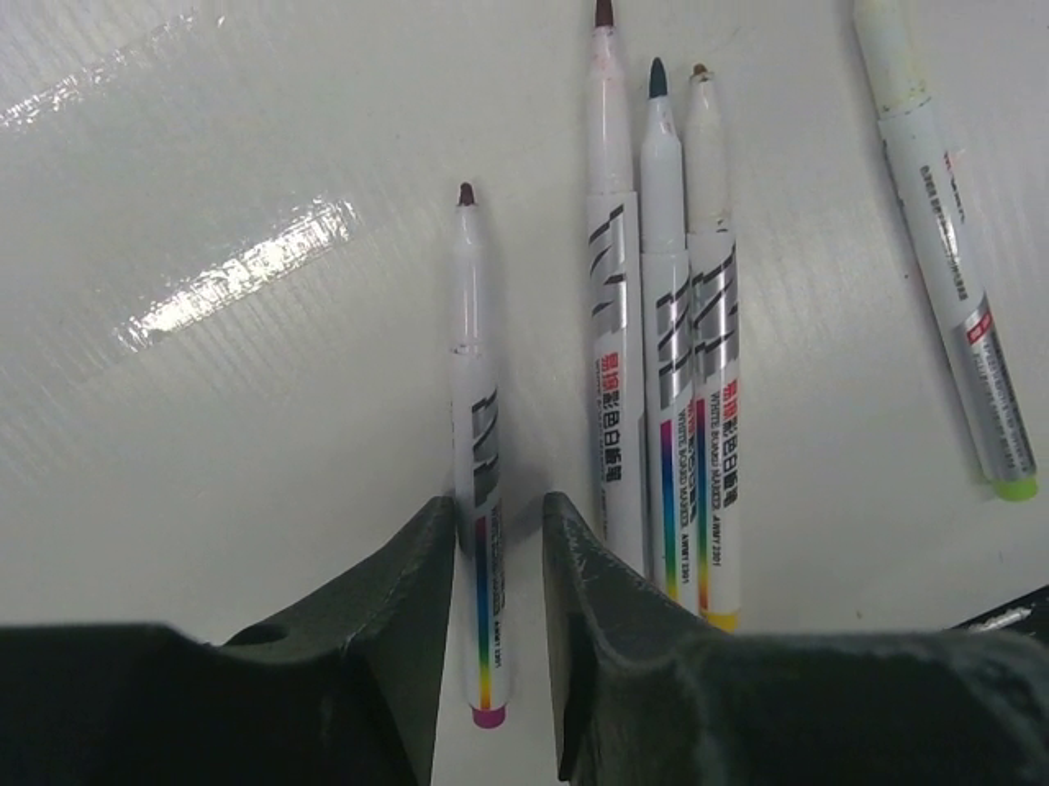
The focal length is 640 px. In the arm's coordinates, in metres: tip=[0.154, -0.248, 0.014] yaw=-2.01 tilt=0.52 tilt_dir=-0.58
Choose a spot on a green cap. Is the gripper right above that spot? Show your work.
Green cap: pixel (1010, 490)
Spot straight below the gripper: (497, 505)
Offset right in the picture ≈ 0.124 m
Offset up in the picture ≈ 0.001 m
Picture right, in the arm's axes = (cos(yaw), sin(yaw)) = (cos(-2.01), sin(-2.01)) = (-0.425, -0.905)
Picture up, in the arm's axes = (-sin(yaw), cos(yaw)) = (0.905, -0.425)
Move = offset right × picture right + offset up × picture up = 0.124 × (-0.425, -0.905) + 0.001 × (0.905, -0.425) = (-0.052, -0.113) m
Goal = tip + move = (0.154, -0.248) + (-0.052, -0.113) = (0.102, -0.361) m
Length of the move = √((-0.052)² + (-0.113)²) = 0.124 m
Lined up (within 0.02 m)? 0.124 ≥ 0.02, so no
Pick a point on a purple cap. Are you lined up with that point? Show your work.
Purple cap: pixel (489, 719)
Spot straight below the gripper: (497, 505)
Offset right in the picture ≈ -0.004 m
Offset up in the picture ≈ -0.058 m
Picture right, in the arm's axes = (cos(yaw), sin(yaw)) = (cos(-2.01), sin(-2.01)) = (-0.425, -0.905)
Picture up, in the arm's axes = (-sin(yaw), cos(yaw)) = (0.905, -0.425)
Move = offset right × picture right + offset up × picture up = -0.004 × (-0.425, -0.905) + (-0.058) × (0.905, -0.425) = (-0.051, 0.028) m
Goal = tip + move = (0.154, -0.248) + (-0.051, 0.028) = (0.103, -0.220) m
Length of the move = √((-0.051)² + 0.028²) = 0.058 m
Lined up (within 0.02 m)? 0.058 ≥ 0.02, so no
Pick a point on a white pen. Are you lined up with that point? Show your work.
White pen: pixel (915, 151)
Spot straight below the gripper: (497, 505)
Offset right in the picture ≈ 0.084 m
Offset up in the picture ≈ 0.078 m
Picture right, in the arm's axes = (cos(yaw), sin(yaw)) = (cos(-2.01), sin(-2.01)) = (-0.425, -0.905)
Picture up, in the arm's axes = (-sin(yaw), cos(yaw)) = (0.905, -0.425)
Move = offset right × picture right + offset up × picture up = 0.084 × (-0.425, -0.905) + 0.078 × (0.905, -0.425) = (0.035, -0.109) m
Goal = tip + move = (0.154, -0.248) + (0.035, -0.109) = (0.189, -0.357) m
Length of the move = √(0.035² + (-0.109)²) = 0.114 m
Lined up (within 0.02 m)? 0.114 ≥ 0.02, so no
